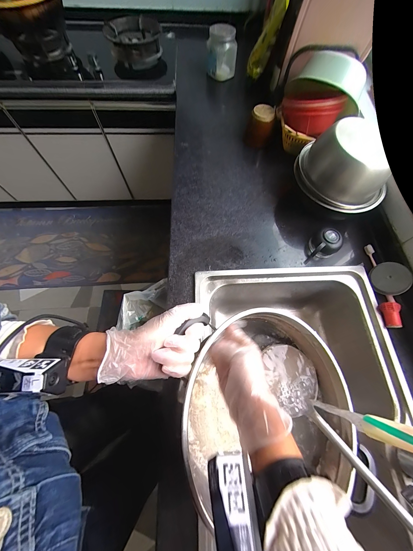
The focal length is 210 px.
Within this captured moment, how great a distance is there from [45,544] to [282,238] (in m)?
0.606

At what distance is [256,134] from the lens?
2.279ft

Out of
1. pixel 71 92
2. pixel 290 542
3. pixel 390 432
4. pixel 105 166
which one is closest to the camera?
pixel 290 542

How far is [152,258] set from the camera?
1452 mm

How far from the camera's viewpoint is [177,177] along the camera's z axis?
0.679 metres

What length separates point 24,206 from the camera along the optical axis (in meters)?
1.548

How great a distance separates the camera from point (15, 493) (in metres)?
0.153

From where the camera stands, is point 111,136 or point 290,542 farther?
point 111,136

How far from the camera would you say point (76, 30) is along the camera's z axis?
1.076 m

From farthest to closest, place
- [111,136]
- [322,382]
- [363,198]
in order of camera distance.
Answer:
[111,136] > [363,198] > [322,382]

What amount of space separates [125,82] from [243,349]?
1071mm

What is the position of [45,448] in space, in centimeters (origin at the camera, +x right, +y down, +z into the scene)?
(-14.6, 15.9, 20.5)

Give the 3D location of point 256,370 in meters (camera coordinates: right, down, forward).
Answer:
(0.061, 0.113, 0.251)

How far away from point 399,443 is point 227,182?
2.190 ft

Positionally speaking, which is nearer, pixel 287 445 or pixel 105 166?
pixel 287 445

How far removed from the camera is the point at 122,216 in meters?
1.542

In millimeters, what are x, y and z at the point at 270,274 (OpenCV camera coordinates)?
(165, -3, 535)

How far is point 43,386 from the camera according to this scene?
205 millimetres

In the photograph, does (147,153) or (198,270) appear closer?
(198,270)

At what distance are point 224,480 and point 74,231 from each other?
1721 mm

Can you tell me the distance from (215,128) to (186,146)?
6.98 inches

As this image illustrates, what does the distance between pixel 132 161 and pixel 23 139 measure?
1.625 ft

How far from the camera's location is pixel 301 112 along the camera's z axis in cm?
57.6
